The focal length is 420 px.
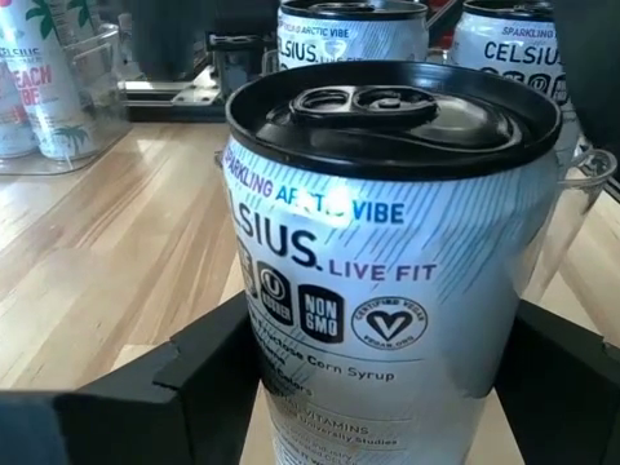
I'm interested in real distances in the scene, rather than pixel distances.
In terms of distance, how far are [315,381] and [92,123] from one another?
437 millimetres

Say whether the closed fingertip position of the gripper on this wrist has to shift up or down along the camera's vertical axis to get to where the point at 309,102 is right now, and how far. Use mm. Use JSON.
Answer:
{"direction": "up", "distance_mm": 43}

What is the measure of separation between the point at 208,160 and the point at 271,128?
38.0 centimetres

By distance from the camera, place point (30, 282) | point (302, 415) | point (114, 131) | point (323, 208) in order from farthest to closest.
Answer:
point (114, 131)
point (30, 282)
point (302, 415)
point (323, 208)

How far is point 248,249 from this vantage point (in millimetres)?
68

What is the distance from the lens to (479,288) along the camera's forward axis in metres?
0.06

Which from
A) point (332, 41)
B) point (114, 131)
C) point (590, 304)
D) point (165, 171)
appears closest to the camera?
point (332, 41)

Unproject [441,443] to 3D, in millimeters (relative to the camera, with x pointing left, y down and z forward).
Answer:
(-26, 41, 79)

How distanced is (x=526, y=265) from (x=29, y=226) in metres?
0.37

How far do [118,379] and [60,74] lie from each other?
1.348 ft

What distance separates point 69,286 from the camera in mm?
273

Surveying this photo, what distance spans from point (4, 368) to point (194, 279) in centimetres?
10.4

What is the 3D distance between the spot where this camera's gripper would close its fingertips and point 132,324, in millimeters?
182

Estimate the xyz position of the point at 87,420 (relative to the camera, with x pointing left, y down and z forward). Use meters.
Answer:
(0.022, 0.018, 0.042)

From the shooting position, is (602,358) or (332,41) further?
(332,41)

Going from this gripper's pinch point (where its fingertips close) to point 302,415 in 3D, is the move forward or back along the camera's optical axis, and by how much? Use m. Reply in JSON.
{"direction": "back", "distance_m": 0.029}

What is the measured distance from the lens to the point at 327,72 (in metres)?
0.08

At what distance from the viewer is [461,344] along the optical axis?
0.214 ft

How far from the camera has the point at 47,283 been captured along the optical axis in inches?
10.89

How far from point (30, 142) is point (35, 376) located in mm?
297

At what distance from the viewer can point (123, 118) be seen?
0.48 meters

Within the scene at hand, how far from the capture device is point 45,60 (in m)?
0.38

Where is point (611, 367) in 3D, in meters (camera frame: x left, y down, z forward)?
(-0.047, 0.021, 0.061)

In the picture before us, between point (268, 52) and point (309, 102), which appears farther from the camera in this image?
point (268, 52)

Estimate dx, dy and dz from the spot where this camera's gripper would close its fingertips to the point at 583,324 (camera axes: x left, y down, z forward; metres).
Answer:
(-0.139, 0.033, 0.120)

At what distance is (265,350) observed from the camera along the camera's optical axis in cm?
8.0

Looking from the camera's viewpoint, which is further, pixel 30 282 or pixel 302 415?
pixel 30 282
